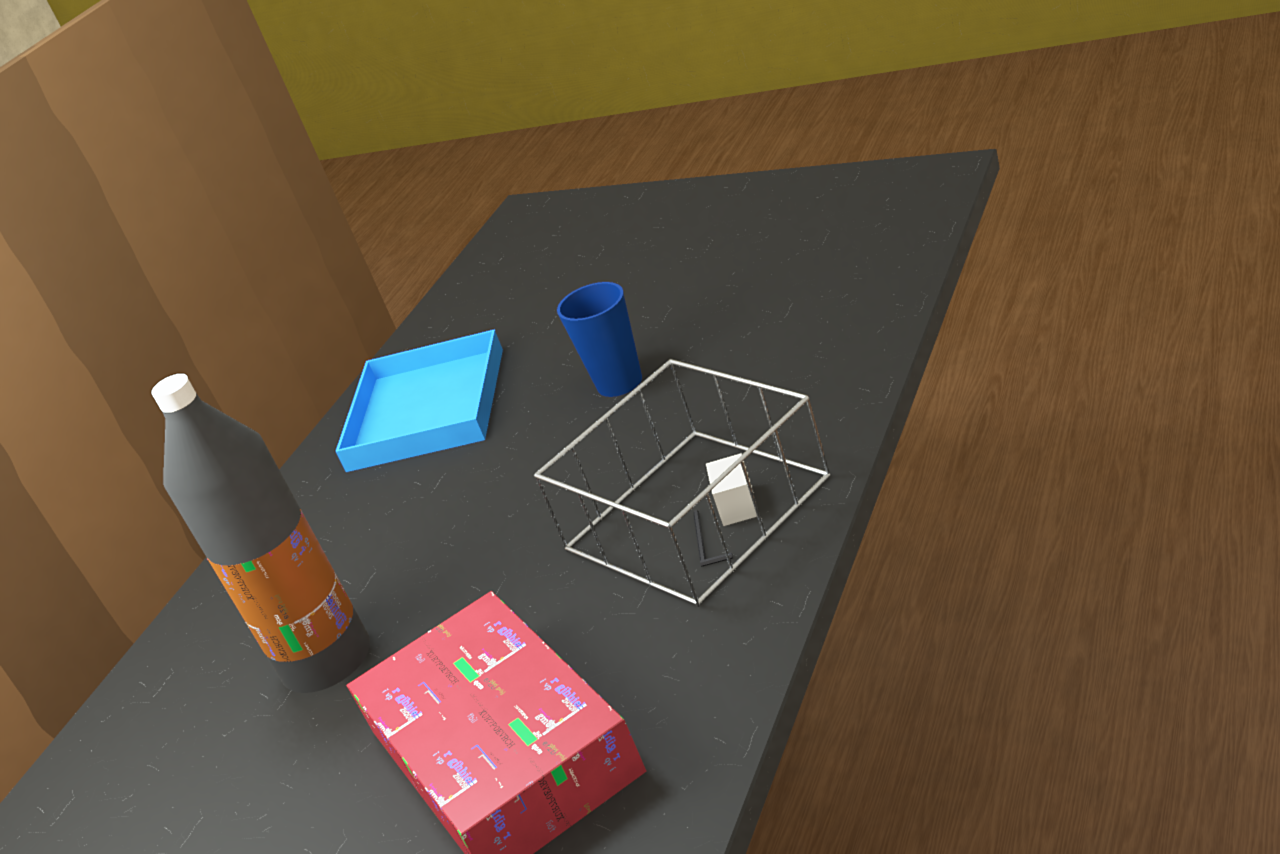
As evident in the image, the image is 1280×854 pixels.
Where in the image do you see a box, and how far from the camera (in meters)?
[497, 731], 1.108 meters

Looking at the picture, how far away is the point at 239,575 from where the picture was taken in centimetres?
122.9

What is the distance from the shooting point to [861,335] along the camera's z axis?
59.65 inches

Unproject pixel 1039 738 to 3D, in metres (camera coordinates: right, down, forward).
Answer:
(0.536, 0.418, 1.954)

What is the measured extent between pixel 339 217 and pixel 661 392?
88.2 centimetres

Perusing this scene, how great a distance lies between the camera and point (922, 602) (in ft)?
7.305

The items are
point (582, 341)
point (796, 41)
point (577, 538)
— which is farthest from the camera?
point (796, 41)

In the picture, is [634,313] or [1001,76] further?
[1001,76]

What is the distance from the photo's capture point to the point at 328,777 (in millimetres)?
1210

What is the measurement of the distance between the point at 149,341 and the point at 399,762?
3.017ft

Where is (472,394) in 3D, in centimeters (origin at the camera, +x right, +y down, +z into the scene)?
(-18.9, -3.7, 164.5)

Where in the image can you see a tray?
(421, 401)

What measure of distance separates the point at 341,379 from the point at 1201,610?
4.267 feet

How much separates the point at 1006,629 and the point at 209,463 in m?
1.327

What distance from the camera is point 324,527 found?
1.518 metres

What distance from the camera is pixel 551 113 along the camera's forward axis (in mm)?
4247

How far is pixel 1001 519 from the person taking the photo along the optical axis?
2.326 meters

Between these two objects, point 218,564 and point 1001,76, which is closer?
point 218,564

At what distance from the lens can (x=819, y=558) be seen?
1.252 metres
